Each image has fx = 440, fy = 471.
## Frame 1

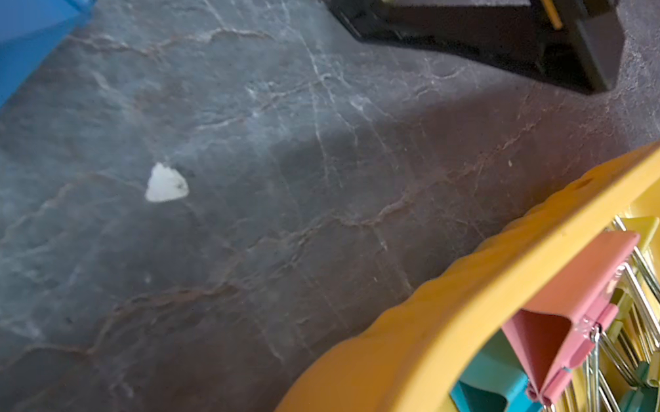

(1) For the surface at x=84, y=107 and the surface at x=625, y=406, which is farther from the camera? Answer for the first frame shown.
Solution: My answer is the surface at x=625, y=406.
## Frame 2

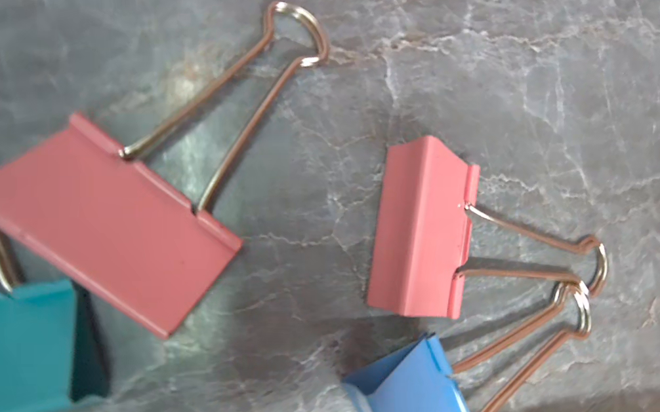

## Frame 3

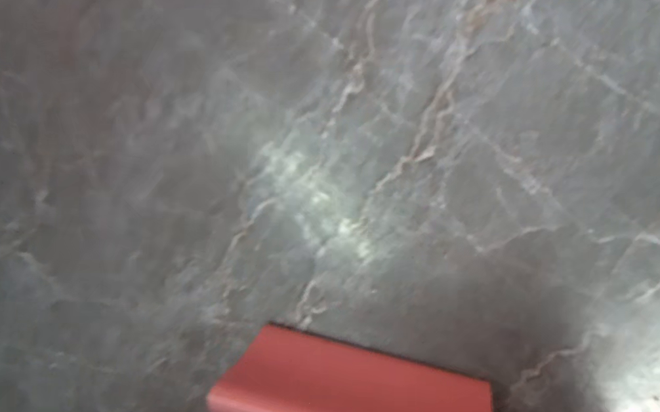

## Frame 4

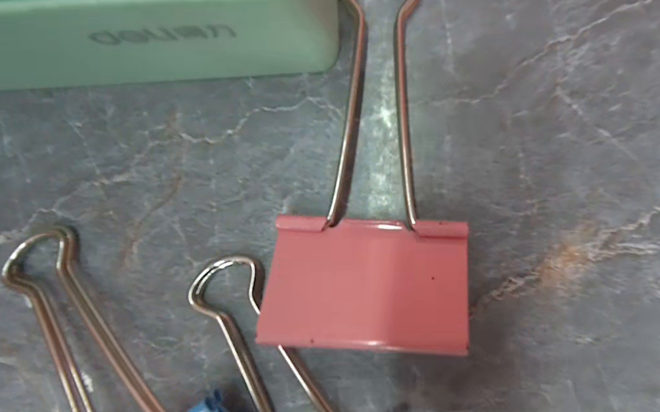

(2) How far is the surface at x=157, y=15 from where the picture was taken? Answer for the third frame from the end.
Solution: About 14.4 centimeters.
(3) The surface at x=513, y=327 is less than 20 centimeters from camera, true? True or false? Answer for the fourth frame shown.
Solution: True
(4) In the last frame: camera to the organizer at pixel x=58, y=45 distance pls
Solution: Maybe 11.4 centimeters.
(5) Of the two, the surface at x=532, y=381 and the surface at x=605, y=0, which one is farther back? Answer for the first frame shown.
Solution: The surface at x=532, y=381 is the more distant one.
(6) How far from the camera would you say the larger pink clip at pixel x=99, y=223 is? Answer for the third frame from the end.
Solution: Approximately 11.9 centimeters.
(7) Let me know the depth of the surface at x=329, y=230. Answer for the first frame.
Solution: 12.7 centimeters or so.
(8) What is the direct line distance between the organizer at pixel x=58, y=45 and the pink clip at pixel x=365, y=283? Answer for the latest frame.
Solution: I'd say 8.5 centimeters.
